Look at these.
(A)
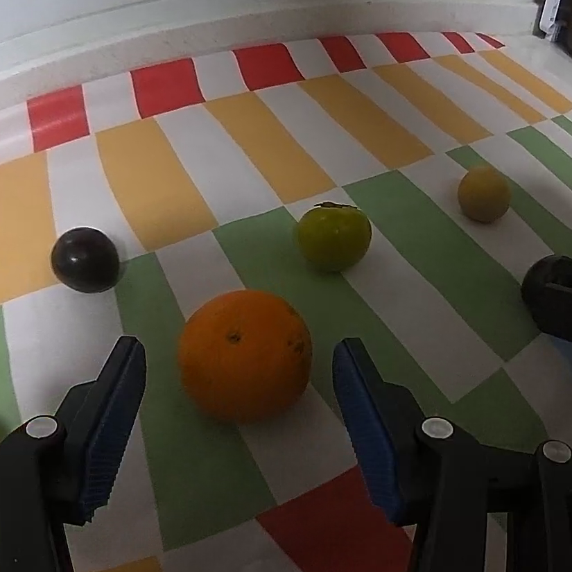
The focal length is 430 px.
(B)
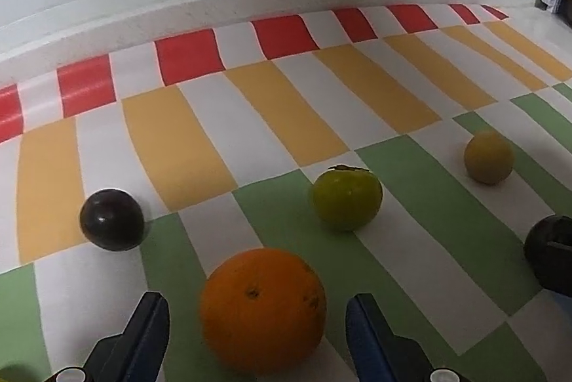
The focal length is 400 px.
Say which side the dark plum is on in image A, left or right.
left
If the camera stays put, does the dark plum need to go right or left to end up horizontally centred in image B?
right
